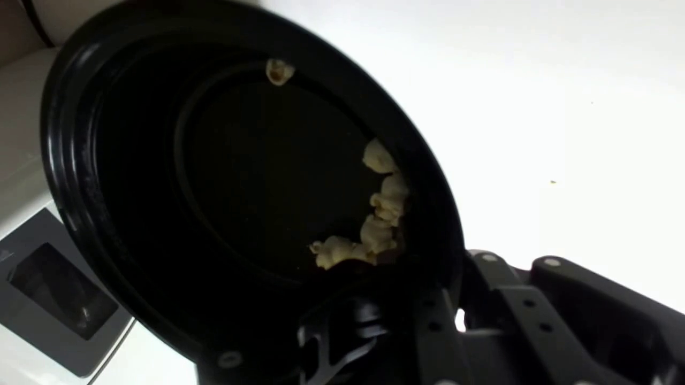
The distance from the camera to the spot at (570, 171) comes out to 31.6cm.
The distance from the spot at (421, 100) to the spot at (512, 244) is 17.3cm.
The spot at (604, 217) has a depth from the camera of 32.8cm.
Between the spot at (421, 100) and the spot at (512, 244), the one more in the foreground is the spot at (421, 100).
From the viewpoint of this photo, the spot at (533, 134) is 30.8cm away.
